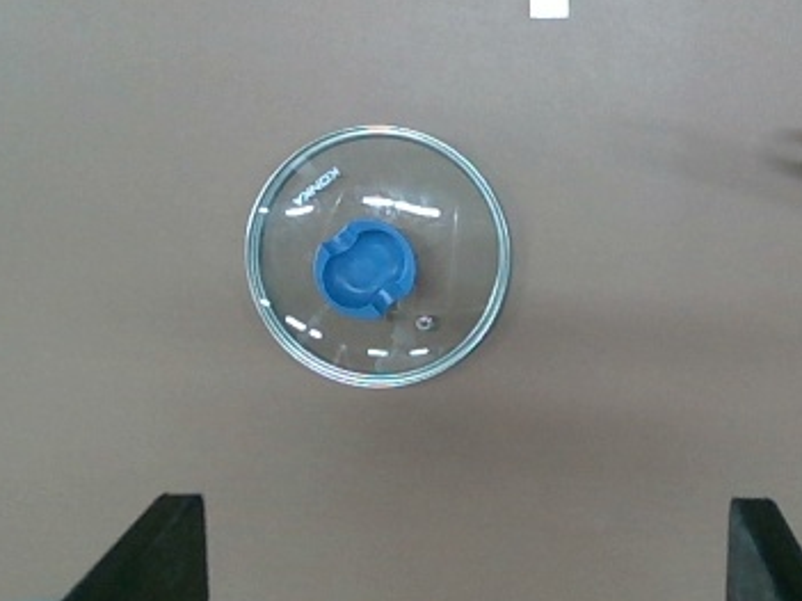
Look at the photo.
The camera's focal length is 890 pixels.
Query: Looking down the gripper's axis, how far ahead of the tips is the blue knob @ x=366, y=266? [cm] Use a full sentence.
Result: Only counting the approach direction, the blue knob @ x=366, y=266 is forward of the fingertip plane by 37.2 cm.
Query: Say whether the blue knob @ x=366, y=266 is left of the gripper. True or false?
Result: True
